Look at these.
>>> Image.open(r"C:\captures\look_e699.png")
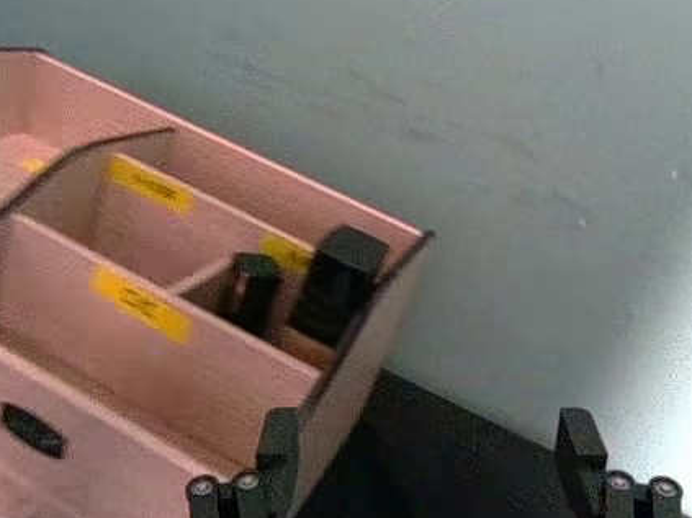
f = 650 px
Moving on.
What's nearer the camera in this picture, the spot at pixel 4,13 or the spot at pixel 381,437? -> the spot at pixel 381,437
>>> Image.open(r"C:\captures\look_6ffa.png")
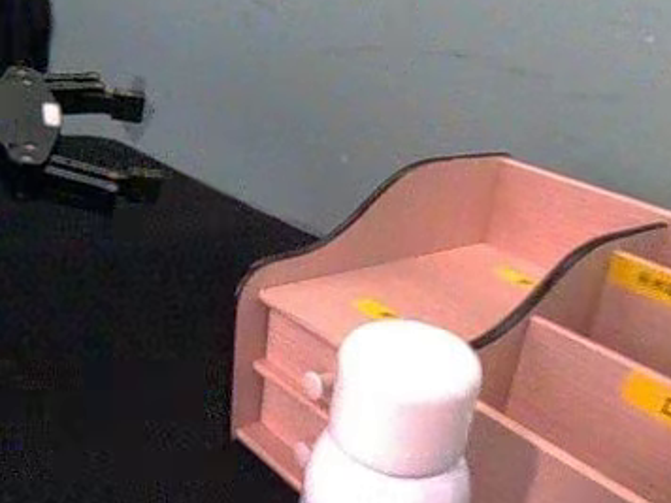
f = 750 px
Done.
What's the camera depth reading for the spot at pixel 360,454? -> ~17.4 cm
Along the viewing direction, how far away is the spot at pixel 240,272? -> ~58.8 cm
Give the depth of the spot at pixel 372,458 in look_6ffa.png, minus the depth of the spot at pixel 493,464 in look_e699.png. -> -23.6 cm
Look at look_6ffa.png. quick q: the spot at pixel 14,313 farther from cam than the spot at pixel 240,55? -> nope
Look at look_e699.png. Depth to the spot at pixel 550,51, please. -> ~37.5 cm
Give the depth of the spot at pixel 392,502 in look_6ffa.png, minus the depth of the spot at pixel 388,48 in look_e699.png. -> -23.6 cm
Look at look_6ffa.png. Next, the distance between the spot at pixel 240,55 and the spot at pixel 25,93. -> ~34.2 cm
